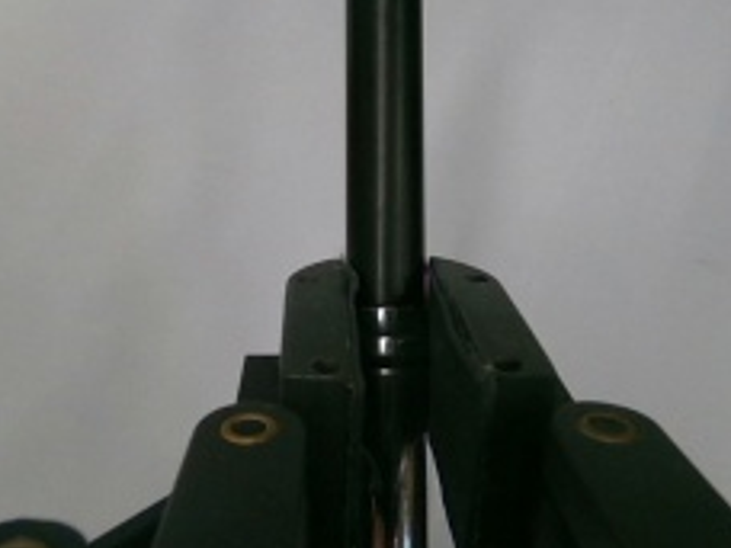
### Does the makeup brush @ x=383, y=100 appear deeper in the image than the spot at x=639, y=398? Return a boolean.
False

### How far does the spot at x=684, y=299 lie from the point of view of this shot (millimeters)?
Estimated at 188 millimeters.

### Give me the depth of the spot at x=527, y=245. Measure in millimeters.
Estimated at 191 millimeters.

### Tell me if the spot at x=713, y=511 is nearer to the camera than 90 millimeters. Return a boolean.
True

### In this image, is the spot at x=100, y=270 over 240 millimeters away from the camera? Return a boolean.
False

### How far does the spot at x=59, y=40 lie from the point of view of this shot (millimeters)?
It's 207 millimeters away.

